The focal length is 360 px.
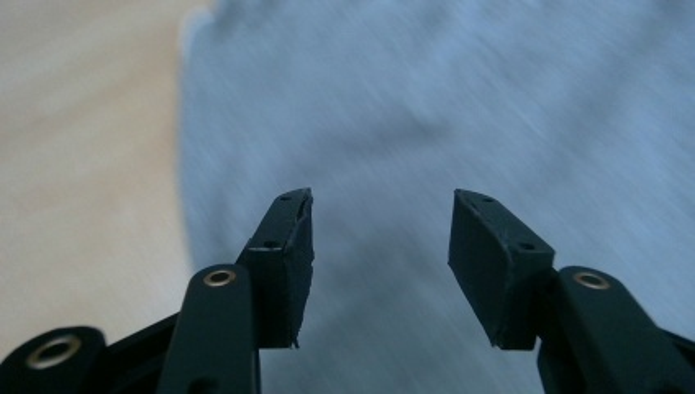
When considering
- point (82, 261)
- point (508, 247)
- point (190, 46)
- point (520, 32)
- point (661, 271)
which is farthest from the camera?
point (190, 46)

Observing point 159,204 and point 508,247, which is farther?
point 159,204

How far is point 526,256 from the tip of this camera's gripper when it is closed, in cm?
5.0

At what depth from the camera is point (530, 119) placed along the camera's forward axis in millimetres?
179

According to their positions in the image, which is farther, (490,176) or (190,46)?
(190,46)

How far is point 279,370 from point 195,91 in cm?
15.9

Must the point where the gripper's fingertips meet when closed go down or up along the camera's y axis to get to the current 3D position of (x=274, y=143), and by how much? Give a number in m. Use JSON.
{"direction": "up", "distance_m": 0.036}

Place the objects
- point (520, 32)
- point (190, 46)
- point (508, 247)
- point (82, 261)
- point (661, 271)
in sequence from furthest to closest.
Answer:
point (190, 46) → point (520, 32) → point (82, 261) → point (661, 271) → point (508, 247)

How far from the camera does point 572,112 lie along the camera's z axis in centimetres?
17.8

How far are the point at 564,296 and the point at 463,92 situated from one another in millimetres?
146

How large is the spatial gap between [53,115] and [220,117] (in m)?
0.105

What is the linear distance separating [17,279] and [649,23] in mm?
354

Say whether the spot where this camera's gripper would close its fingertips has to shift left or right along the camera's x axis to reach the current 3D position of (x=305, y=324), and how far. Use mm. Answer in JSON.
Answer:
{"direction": "left", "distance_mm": 27}

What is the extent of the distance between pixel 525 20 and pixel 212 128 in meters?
0.189

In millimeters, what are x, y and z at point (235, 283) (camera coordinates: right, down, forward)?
(-22, 17, 69)

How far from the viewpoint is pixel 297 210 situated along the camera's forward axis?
93 mm

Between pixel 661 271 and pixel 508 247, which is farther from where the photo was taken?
pixel 661 271

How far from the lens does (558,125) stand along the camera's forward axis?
0.176 meters

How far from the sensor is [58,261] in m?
0.172

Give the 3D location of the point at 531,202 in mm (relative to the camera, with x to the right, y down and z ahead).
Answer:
(84, 2, 161)

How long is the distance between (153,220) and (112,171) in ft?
0.137

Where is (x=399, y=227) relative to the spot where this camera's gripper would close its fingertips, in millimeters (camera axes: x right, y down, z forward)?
(14, 6, 49)

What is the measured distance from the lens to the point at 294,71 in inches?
8.11

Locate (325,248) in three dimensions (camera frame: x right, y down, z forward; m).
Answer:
(-0.010, 0.023, 0.162)

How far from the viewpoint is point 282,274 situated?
2.96 inches

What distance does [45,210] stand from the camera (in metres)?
0.185

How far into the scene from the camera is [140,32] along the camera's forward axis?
232mm
